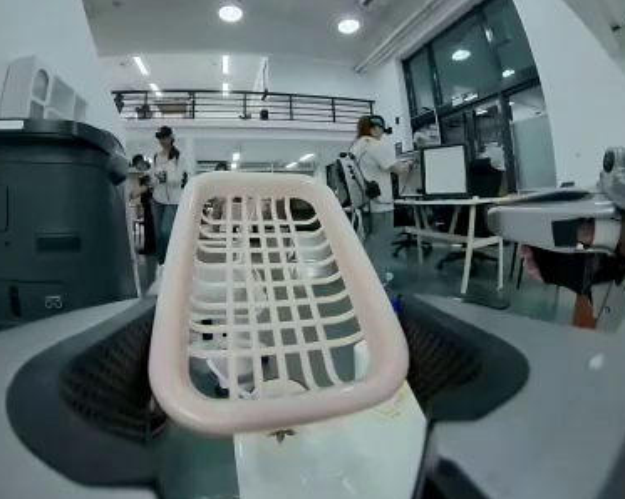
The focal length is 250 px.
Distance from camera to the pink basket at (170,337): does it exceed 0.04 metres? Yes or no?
yes
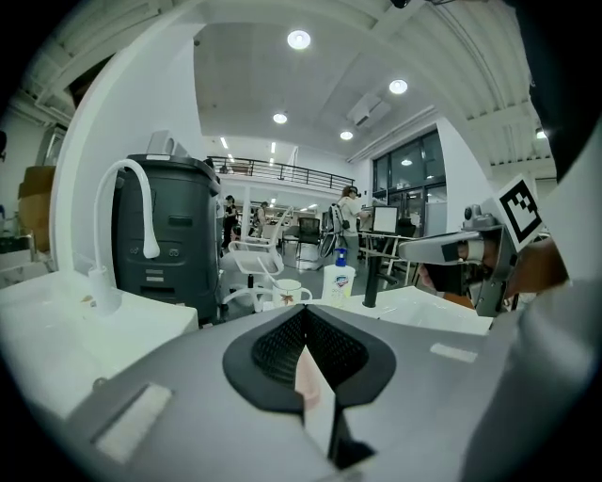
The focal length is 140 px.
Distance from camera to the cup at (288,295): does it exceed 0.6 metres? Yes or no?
no
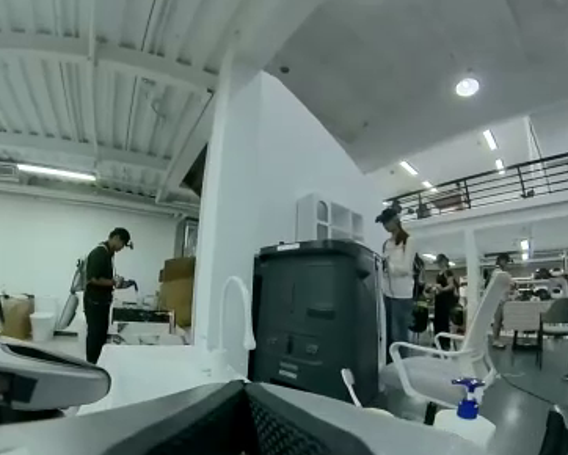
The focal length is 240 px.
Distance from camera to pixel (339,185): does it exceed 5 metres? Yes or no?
no
